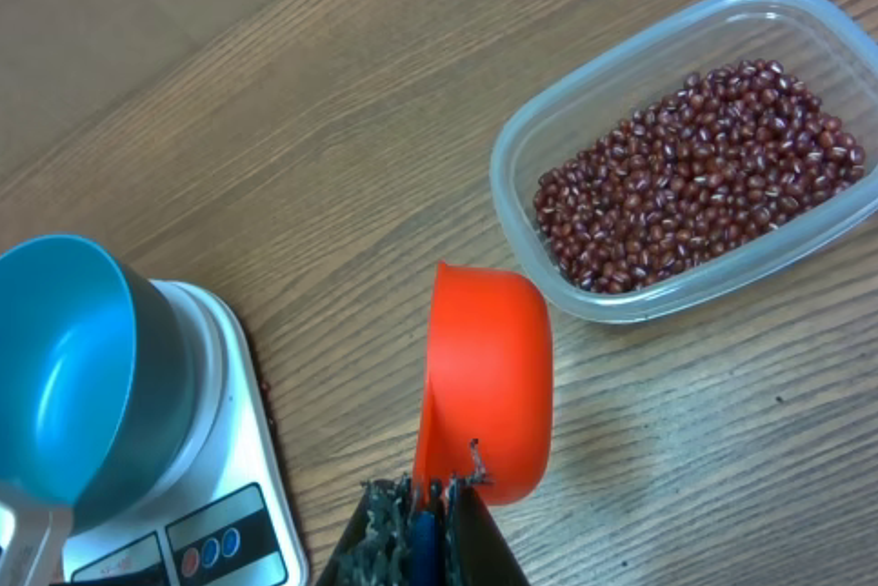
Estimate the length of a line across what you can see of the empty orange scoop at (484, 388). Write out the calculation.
Actual size ≈ 2.8 cm
Endpoints: (424, 382), (551, 395)
Apparent size = √((551 − 424)² + (395 − 382)²) = 128 px
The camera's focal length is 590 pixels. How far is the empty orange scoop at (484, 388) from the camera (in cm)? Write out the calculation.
Distance from the camera = focal length × actual size / apparent size = 590 × 2.8 / 128 = 12.9 cm
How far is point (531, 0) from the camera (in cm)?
38.6
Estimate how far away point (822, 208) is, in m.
0.217
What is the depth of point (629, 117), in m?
0.293
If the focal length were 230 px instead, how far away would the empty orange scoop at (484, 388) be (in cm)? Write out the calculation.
Distance from the camera = focal length × actual size / apparent size = 230 × 2.8 / 128 = 5.0 cm
